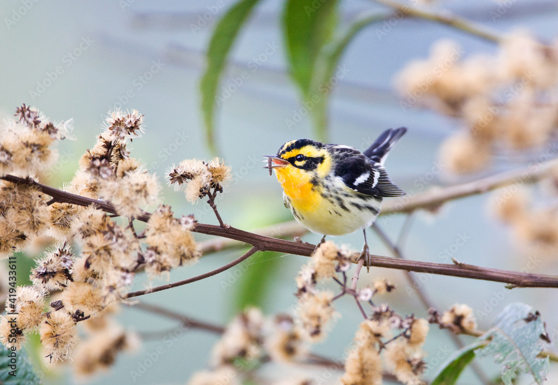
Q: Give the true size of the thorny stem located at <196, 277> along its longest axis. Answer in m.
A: approximately 0.087 metres
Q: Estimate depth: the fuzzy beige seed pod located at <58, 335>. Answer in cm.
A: approximately 45.4 centimetres
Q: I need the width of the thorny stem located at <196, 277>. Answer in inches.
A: approximately 0.1 inches
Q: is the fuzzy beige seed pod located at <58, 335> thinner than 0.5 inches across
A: no
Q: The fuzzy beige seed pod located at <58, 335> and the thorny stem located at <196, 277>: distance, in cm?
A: approximately 9.4 centimetres
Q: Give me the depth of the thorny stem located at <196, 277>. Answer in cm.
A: approximately 45.1 centimetres
